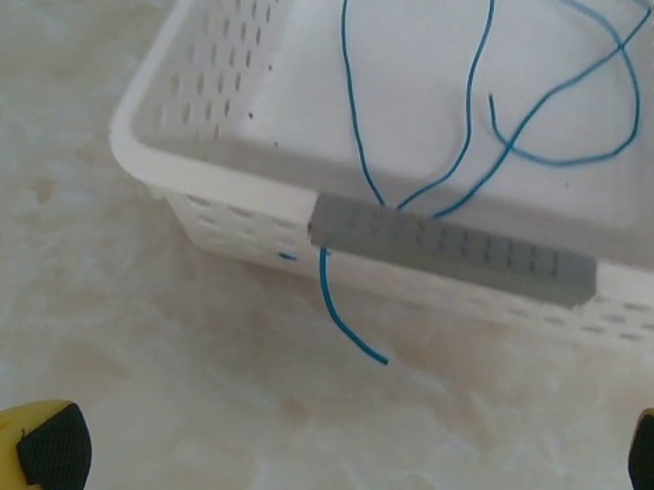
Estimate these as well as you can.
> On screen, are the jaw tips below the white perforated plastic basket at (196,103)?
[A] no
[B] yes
[B] yes
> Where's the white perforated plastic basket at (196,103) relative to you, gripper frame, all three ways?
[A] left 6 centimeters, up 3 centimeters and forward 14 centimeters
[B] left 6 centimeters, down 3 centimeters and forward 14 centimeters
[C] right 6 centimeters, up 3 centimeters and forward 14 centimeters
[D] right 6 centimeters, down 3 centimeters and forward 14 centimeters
[A] left 6 centimeters, up 3 centimeters and forward 14 centimeters
